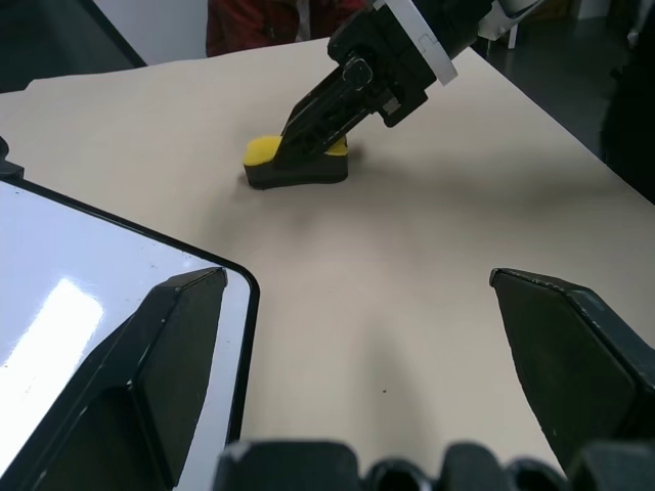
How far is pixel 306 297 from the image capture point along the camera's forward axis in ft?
0.64

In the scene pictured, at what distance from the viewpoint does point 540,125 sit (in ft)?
0.97

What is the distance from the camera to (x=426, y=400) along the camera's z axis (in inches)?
6.02

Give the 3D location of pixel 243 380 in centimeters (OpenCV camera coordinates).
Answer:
(-3.2, 5.1, 15.5)

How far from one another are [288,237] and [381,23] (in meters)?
0.12

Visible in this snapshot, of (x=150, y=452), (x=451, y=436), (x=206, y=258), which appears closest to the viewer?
(x=150, y=452)

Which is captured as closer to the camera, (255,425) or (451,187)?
(255,425)

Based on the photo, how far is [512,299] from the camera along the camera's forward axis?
0.309ft

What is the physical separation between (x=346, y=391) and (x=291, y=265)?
0.08 m

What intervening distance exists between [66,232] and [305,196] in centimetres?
13.9

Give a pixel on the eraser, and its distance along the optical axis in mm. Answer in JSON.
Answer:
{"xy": [291, 165], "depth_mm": 256}

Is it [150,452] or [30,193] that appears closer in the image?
[150,452]

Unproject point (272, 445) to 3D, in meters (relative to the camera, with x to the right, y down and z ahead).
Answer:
(-0.007, 0.026, 0.052)

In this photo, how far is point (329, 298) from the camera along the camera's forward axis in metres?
0.19

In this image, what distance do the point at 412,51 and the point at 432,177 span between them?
3.22 inches

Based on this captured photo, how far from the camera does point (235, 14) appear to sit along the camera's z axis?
96.9 centimetres

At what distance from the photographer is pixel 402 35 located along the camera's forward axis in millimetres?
202

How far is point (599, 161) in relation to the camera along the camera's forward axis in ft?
0.84
